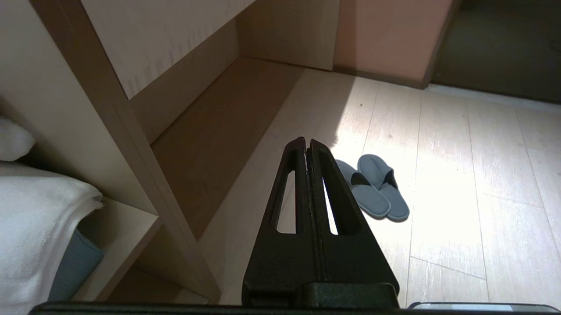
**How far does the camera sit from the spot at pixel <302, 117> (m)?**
1.226 m.

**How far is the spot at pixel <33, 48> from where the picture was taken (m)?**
0.233 m.

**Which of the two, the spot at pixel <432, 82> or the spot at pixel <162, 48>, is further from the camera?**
The spot at pixel <432, 82>.

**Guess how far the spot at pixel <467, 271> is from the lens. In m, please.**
0.767 m.

